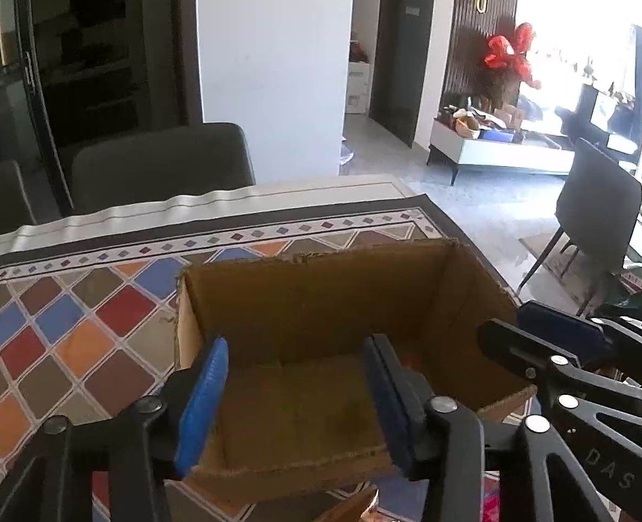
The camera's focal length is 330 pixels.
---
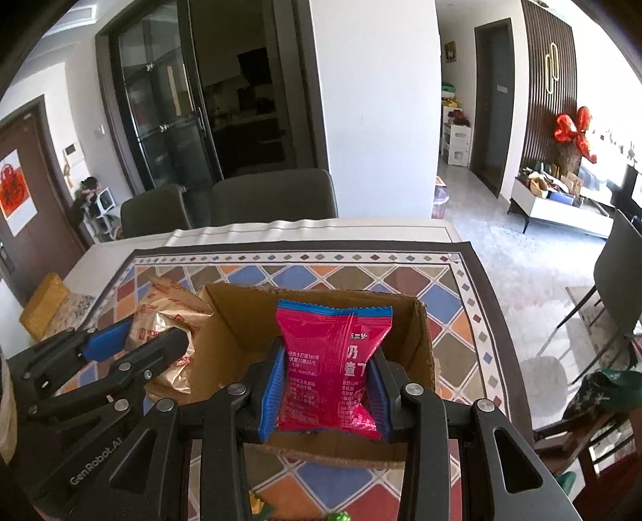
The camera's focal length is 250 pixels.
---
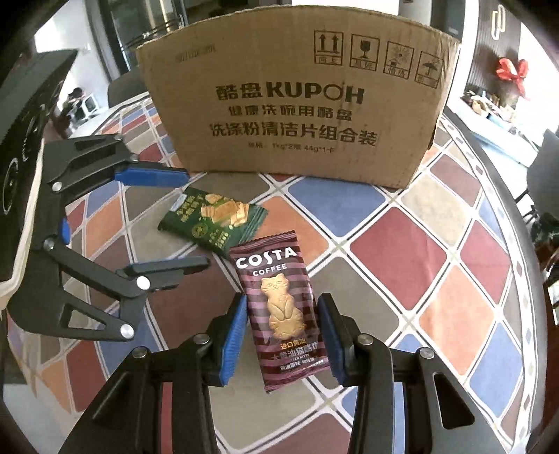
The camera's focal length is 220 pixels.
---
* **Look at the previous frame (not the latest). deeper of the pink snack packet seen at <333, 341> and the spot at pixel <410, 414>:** the pink snack packet seen at <333, 341>
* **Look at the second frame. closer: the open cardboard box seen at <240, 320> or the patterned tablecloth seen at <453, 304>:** the open cardboard box
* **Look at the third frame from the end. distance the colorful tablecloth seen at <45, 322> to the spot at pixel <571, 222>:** 1.673 m
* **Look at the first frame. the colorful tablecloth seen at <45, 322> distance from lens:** 0.330 m
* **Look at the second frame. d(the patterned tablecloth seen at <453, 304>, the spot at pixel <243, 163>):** 3.426 m
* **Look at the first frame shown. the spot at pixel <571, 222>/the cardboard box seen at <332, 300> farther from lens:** the spot at pixel <571, 222>
